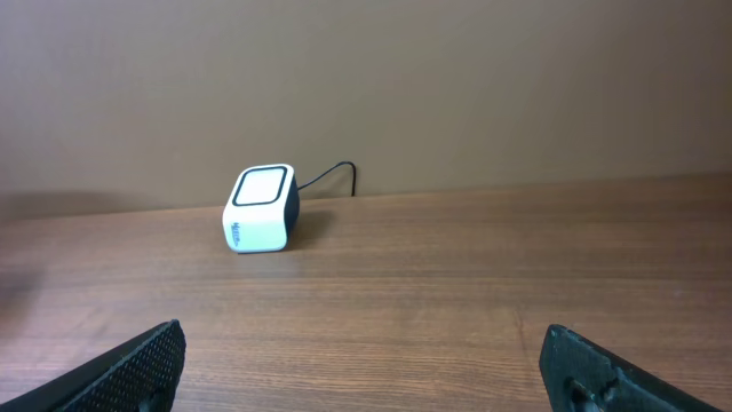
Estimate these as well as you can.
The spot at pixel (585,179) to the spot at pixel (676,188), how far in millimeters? Roughly 114 millimeters
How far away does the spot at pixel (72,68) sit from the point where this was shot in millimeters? Roughly 624 millimeters
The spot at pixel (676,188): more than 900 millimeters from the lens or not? Nope
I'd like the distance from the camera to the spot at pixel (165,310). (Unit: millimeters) Roughly 426 millimeters
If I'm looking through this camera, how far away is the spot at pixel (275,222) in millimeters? Roughly 496 millimeters
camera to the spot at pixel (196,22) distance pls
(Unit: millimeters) Roughly 560 millimeters
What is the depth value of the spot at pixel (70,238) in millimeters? Roughly 660 millimeters
